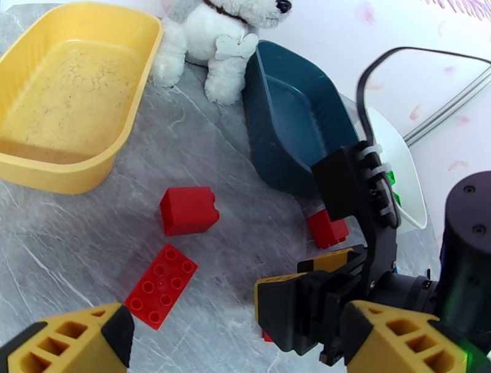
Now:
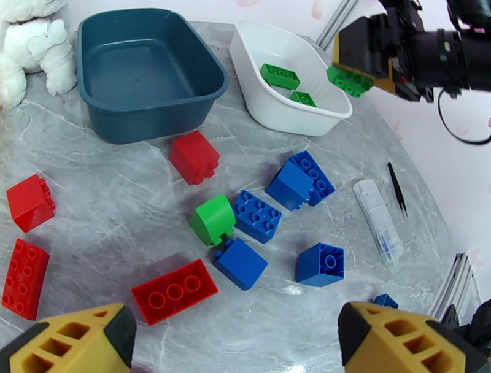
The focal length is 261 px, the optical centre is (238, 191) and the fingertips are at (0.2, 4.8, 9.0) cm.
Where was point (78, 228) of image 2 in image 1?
[226, 253]
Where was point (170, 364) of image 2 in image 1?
out of view
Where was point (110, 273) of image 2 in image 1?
[247, 303]
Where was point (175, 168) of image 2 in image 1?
[309, 229]
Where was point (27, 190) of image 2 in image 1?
[198, 201]
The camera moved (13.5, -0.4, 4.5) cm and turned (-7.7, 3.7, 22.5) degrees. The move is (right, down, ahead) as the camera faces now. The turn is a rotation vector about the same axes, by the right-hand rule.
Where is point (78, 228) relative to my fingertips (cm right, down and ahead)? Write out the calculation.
Same point in image 1: (226, 253)
Lens distortion: too large to triangulate
Depth ≈ 19.8 cm
Right of the camera ≈ -14.4 cm
Down from the camera ≈ 3.3 cm
Offset = (right, down, depth) - fingertips = (-14.4, 3.3, 19.8) - (0.2, 4.8, 9.0) = (-14.6, -1.5, 10.8) cm
Between the fingers? no
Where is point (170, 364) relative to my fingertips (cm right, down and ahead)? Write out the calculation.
Same point in image 1: out of view, so can't triangulate
Depth ≈ 17.0 cm
Right of the camera ≈ -5.5 cm
Down from the camera ≈ 14.2 cm
Offset = (right, down, depth) - fingertips = (-5.5, 14.2, 17.0) - (0.2, 4.8, 9.0) = (-5.7, 9.4, 8.0) cm
Between the fingers? no
